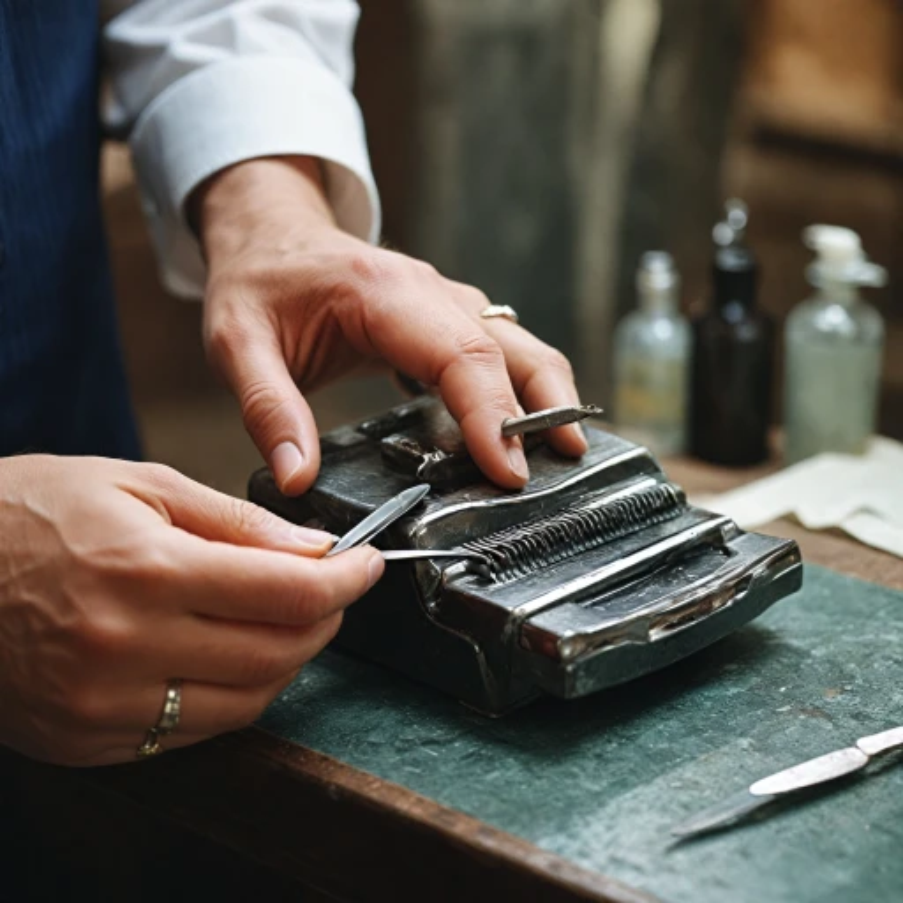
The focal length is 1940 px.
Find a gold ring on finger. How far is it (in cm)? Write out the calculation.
Position in the image: (170, 709)
Opposite edges: (163, 736), (177, 679)
Span in pixels = √((177 - 163)² + (736 - 679)²) = 59 px
Physical span ≈ 1.9 cm
Distance = focal length · physical span / span in pixels = 1940 · 1.9 / 59 = 62.5 cm
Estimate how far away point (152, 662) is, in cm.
61.7
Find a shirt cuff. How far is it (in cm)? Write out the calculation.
Position in the image: (240, 134)
Opposite edges: (138, 182), (358, 111)
Span in pixels = √((358 - 138)² + (182 - 111)²) = 231 px
Physical span ≈ 9.7 cm
Distance = focal length · physical span / span in pixels = 1940 · 9.7 / 231 = 81.5 cm
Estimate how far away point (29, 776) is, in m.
0.714
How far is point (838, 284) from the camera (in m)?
0.903
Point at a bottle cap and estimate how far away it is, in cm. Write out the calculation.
Position in the image: (734, 258)
Opposite edges: (732, 198), (734, 300)
Span in pixels = √((734 - 732)² + (300 - 198)²) = 102 px
Physical span ≈ 4.8 cm
Distance = focal length · physical span / span in pixels = 1940 · 4.8 / 102 = 91.3 cm
